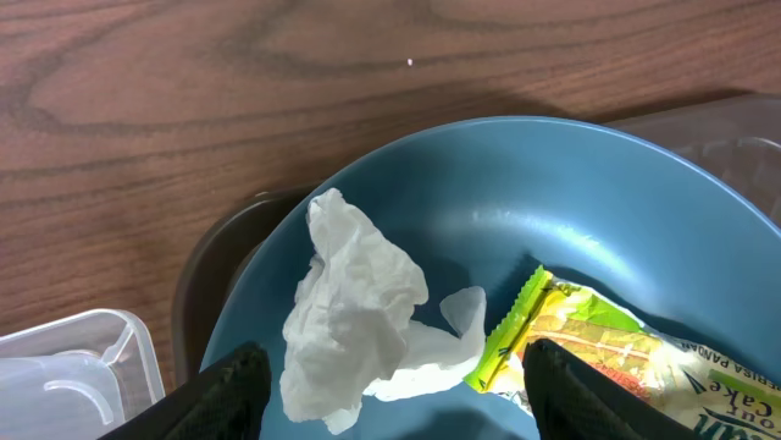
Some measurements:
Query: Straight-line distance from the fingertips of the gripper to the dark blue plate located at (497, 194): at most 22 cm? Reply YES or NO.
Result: YES
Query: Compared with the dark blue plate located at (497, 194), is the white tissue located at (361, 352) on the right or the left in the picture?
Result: left
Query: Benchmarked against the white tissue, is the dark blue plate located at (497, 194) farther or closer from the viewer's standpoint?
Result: farther
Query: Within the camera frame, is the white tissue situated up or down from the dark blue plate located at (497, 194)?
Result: down
